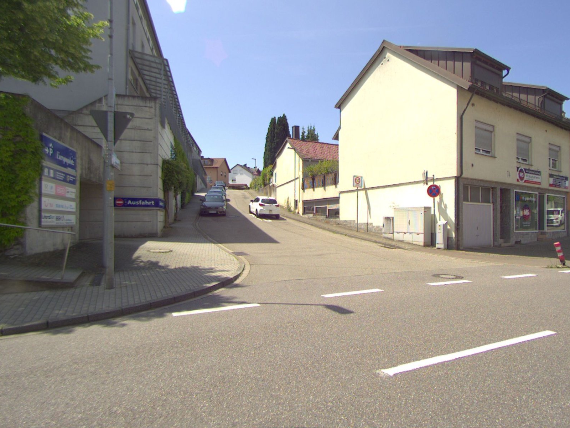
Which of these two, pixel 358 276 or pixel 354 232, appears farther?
pixel 354 232

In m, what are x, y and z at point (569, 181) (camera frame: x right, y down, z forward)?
(18.85, -2.10, 22.31)

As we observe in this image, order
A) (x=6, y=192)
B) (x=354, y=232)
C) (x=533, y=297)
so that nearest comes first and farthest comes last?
(x=533, y=297) → (x=6, y=192) → (x=354, y=232)

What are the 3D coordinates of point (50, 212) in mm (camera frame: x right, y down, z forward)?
(-6366, -43, 9870)

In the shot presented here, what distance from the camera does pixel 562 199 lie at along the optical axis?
2207cm

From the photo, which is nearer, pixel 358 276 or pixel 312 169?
pixel 358 276

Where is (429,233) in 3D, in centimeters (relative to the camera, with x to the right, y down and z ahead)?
(685, 88, 1629)

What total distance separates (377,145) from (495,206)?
6.82m

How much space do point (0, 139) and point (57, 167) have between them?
219cm

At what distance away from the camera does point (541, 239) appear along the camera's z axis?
19.3 meters

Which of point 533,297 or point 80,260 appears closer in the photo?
point 533,297

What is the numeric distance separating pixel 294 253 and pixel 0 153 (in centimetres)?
847

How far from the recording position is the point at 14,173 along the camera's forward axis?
8.49m

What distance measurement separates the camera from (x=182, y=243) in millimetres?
13689

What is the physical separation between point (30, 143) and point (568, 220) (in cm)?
2846

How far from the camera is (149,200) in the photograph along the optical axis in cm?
1614

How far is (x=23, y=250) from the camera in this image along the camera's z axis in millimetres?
8684

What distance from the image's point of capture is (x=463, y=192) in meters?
16.4

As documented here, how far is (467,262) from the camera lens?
11973mm

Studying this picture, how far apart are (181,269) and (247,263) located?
202 cm

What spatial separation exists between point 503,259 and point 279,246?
8559mm

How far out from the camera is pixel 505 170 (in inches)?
695

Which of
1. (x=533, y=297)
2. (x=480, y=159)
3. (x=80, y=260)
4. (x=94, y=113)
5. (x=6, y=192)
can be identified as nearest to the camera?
(x=533, y=297)
